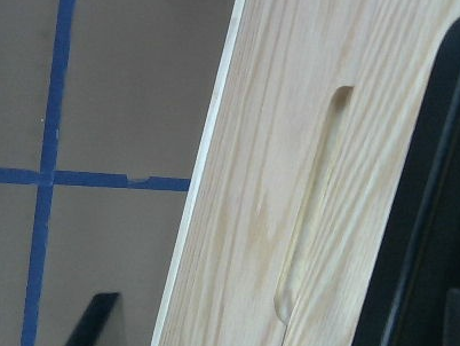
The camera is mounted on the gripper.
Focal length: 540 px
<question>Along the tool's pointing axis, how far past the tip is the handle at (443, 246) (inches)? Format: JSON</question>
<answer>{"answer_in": 0.5}</answer>
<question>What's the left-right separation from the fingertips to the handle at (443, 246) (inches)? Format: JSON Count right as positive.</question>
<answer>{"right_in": 2.0}</answer>
